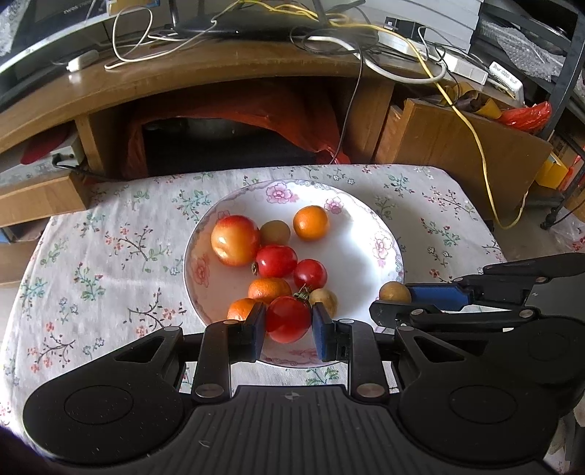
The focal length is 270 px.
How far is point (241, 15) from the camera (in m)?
0.32
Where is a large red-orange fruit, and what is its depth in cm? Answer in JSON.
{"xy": [234, 238], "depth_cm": 21.0}
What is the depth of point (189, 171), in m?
0.35
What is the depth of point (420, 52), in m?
0.36
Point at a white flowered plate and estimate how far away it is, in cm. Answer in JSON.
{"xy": [361, 227], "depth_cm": 25.6}
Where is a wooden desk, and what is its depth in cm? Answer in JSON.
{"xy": [183, 81], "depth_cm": 22.2}
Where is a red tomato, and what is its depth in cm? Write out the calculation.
Pixel: (287, 318)
Edge pixels: (288, 296), (288, 343)
Apparent size = 343 - 296 = 47 px
Physical size ~ 2.6 cm
Depth = focal length * physical size / apparent size = 270 * 2.6 / 47 = 14.9 cm
